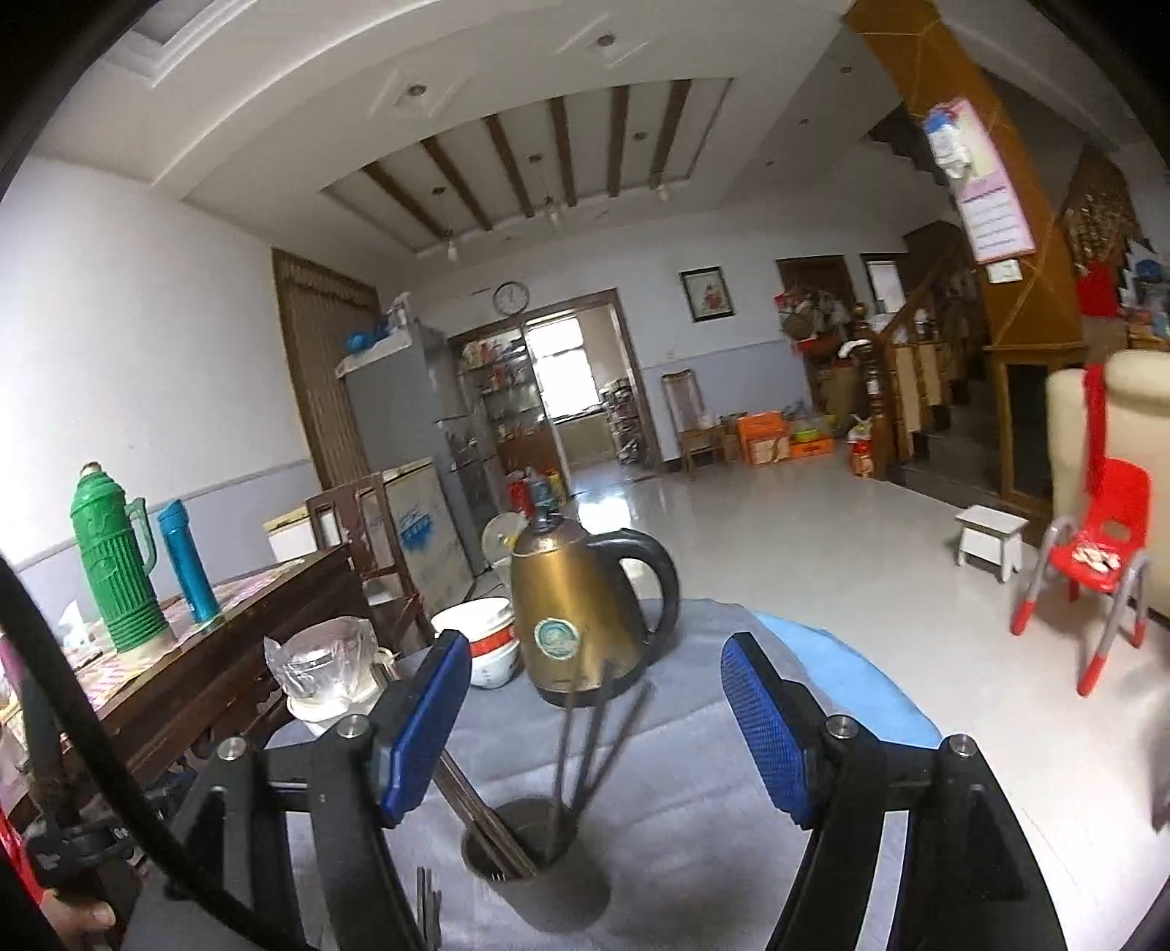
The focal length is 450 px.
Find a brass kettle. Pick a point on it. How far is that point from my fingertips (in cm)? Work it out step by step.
Where the fingertips would meet: pixel (596, 639), depth ~ 12.9 cm
Brass kettle: pixel (578, 614), depth ~ 48.5 cm
Forward = object depth - fingertip depth = 48.5 - 12.9 = 35.6 cm
Right of the fingertips ~ -1.8 cm
Down from the fingertips ~ 7.2 cm
Straight-line distance = sqrt(forward**2 + right**2 + down**2) = sqrt(35.6**2 + (-1.8)**2 + 7.2**2) = 36.4 cm
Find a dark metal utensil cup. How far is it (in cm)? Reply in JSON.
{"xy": [555, 896], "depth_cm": 20.2}
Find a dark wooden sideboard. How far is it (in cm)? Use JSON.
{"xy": [219, 658], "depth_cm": 49.6}
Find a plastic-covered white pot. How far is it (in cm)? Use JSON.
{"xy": [322, 679], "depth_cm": 46.2}
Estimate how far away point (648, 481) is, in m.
4.460
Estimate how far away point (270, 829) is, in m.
0.050
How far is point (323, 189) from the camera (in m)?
1.773
